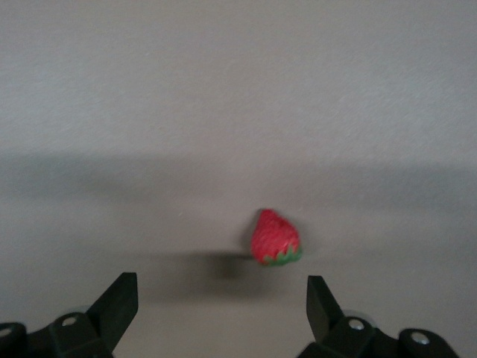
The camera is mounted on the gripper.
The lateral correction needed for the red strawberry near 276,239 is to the right.
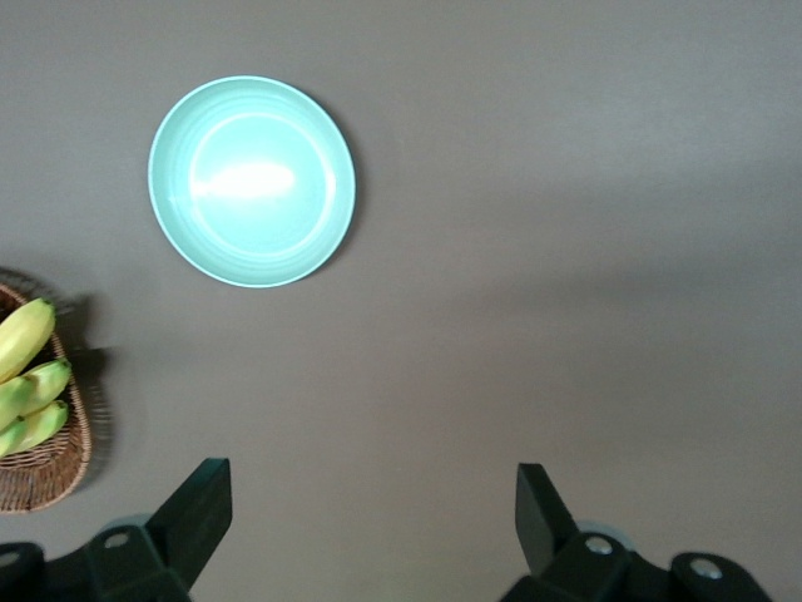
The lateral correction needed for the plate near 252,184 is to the left.
